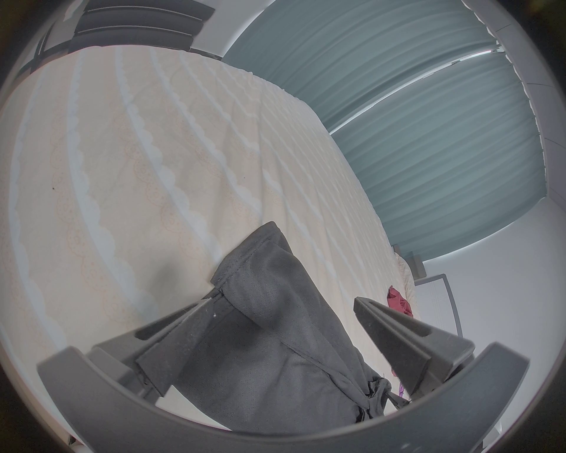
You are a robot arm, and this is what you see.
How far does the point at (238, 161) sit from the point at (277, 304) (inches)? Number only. 8
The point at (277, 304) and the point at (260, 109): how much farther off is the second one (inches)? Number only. 8
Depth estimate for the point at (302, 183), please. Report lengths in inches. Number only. 13
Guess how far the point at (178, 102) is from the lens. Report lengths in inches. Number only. 6
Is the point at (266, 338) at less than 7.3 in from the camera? Yes.
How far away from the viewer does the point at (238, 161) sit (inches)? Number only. 8
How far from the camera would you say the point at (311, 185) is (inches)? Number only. 14
